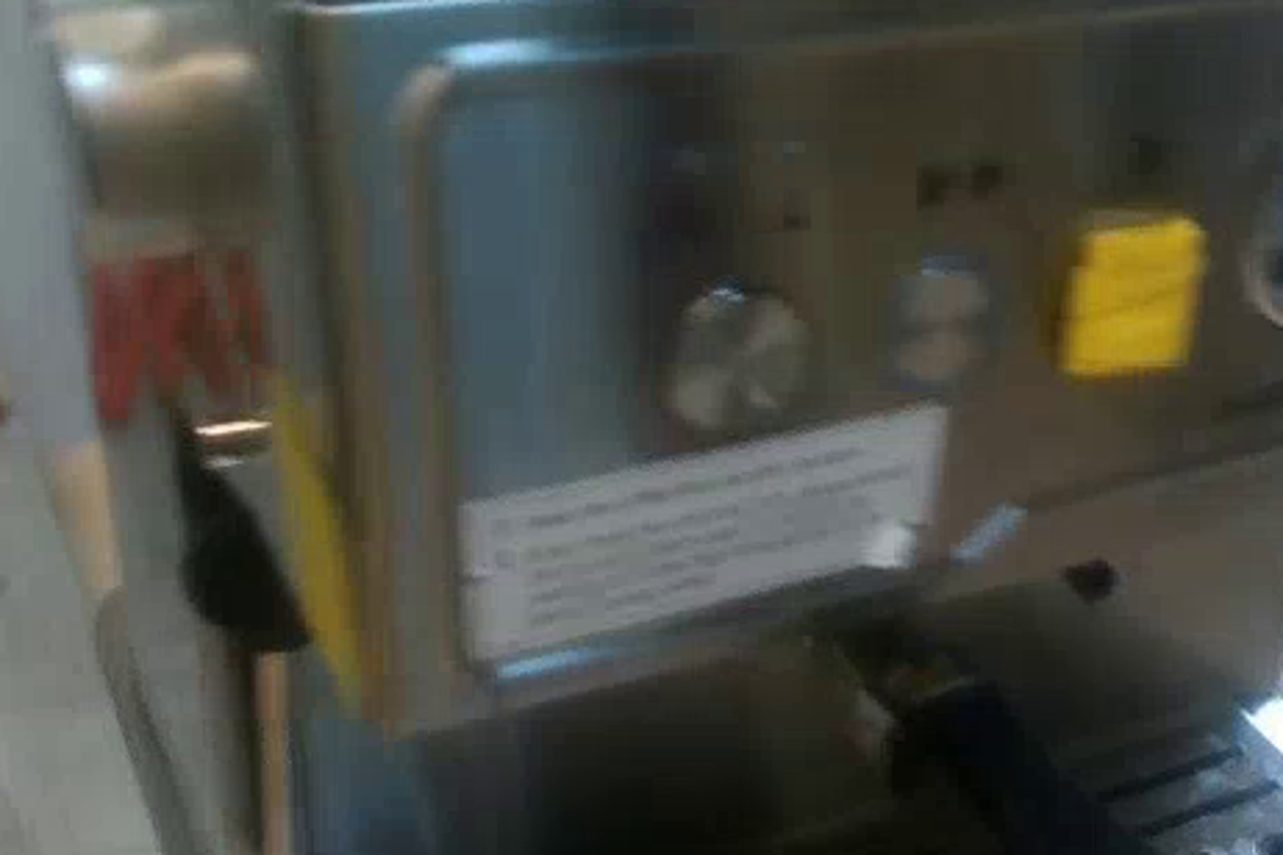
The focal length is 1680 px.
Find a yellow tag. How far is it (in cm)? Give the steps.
Position in the image: (1131, 292)
Opposite edges: (1127, 377), (1140, 211)
Span in pixels = sqrt((1140 - 1127)^2 + (377 - 211)^2) = 167 px
Real span: about 2.3 cm
Depth = focal length * real span / span in pixels = 1680 * 2.3 / 167 = 23.1 cm
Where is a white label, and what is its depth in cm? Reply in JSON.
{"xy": [709, 534], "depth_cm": 21.9}
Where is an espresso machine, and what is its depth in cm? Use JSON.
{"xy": [612, 215], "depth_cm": 18.6}
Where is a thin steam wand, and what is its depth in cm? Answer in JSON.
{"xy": [279, 770], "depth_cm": 34.4}
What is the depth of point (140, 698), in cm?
46.9
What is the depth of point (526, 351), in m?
0.19
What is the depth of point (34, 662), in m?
0.48
